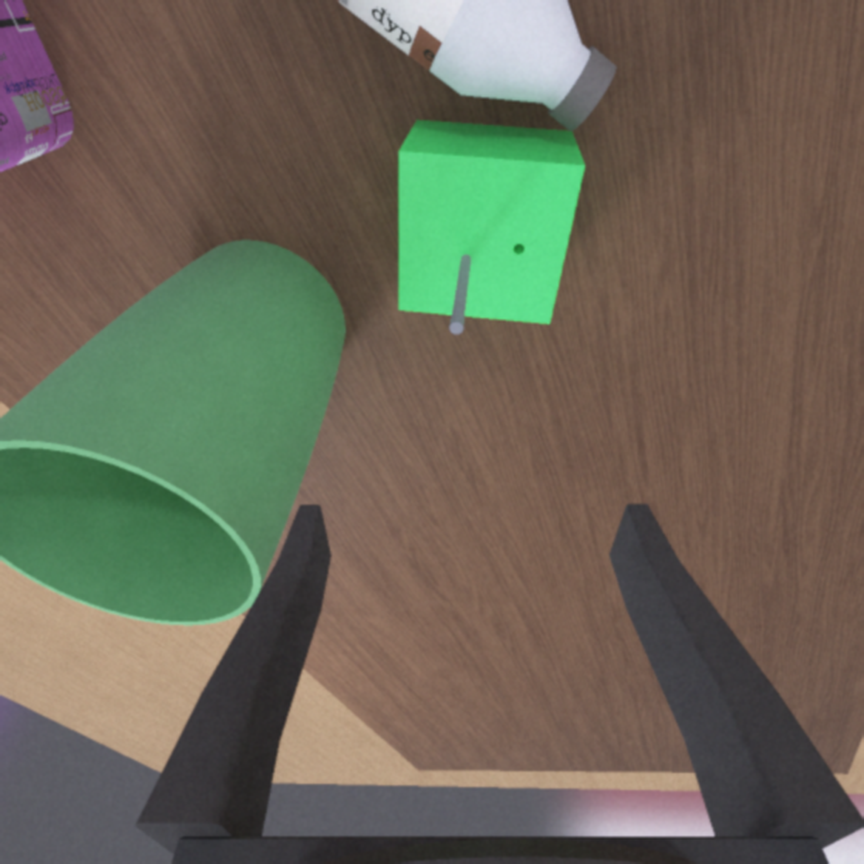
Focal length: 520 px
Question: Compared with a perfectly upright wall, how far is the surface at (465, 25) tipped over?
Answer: ~79°.

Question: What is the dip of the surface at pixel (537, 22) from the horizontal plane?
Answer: ~35°.

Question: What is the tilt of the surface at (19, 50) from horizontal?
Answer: ~90°.

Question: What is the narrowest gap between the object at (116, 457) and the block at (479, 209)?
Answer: ~5cm.

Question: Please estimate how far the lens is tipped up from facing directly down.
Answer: ~43°.

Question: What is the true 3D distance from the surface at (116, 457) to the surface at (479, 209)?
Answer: ~19cm.

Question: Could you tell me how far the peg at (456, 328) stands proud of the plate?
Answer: ~7cm.

